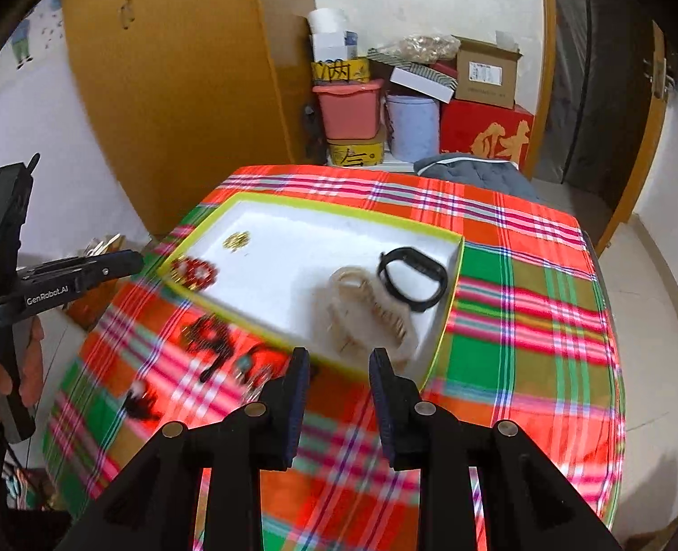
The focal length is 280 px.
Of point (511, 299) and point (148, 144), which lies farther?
point (148, 144)

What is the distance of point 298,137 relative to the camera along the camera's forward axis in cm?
75.7

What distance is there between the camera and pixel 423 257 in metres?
0.240

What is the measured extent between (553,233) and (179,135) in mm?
956

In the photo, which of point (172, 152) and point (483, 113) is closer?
point (172, 152)

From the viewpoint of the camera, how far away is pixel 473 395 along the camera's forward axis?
17.4cm

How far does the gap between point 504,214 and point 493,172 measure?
1.957 ft

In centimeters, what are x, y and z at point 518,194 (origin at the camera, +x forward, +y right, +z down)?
(66.7, 53.0, -24.7)

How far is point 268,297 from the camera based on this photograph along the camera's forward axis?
0.829 feet

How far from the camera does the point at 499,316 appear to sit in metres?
0.214

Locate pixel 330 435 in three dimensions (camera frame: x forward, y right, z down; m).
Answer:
(0.168, -0.005, 0.110)

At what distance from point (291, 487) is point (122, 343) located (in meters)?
0.238

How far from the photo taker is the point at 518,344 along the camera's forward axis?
193mm

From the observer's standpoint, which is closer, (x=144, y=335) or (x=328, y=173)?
(x=144, y=335)

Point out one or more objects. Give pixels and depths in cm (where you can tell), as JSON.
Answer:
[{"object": "gold chain", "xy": [236, 240]}, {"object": "black band", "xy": [412, 278]}, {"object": "red box", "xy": [485, 137], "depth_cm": 87.9}, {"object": "table", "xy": [532, 346], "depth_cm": 18.9}, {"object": "red bead bracelet", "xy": [194, 270]}]

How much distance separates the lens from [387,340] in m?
0.174

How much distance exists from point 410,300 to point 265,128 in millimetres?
664

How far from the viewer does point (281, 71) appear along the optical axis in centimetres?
58.1
